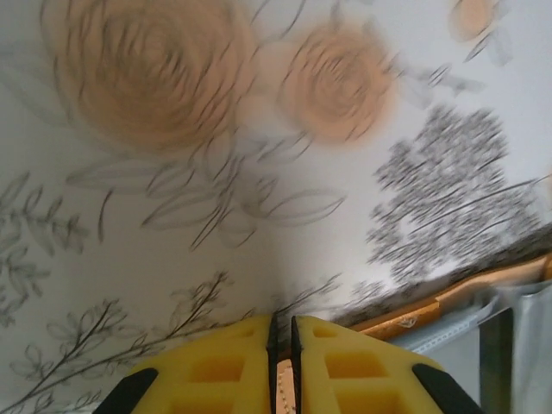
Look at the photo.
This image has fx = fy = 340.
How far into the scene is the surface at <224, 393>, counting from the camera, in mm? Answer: It's 58 mm away.
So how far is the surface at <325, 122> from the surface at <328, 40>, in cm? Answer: About 1.9 cm, straight-line.
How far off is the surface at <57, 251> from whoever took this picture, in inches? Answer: 2.8 in.
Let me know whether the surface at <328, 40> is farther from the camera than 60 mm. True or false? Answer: true
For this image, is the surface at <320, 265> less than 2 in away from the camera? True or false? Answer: false
